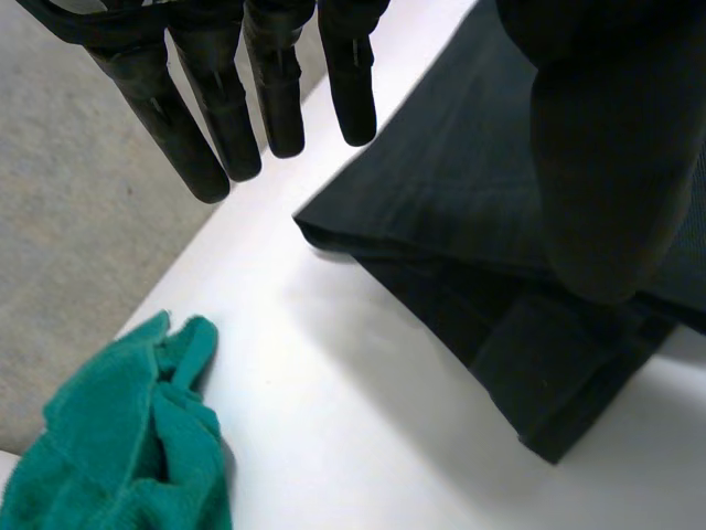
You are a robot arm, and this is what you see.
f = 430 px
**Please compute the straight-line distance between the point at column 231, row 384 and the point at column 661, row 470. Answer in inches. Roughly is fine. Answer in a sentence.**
Between the point at column 231, row 384 and the point at column 661, row 470, the distance is 10 inches.

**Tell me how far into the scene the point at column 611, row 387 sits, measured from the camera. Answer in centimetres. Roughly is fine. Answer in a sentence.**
The estimated depth of the point at column 611, row 387 from the camera is 14 centimetres.

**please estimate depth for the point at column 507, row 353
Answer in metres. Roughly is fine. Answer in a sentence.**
The point at column 507, row 353 is at a depth of 0.17 metres.

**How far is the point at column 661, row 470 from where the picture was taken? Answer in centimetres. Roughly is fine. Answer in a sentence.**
From the lens, the point at column 661, row 470 is about 12 centimetres away.

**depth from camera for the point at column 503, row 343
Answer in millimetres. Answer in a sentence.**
In camera coordinates, the point at column 503, row 343 has a depth of 178 millimetres.

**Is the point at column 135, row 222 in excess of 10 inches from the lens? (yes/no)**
Yes

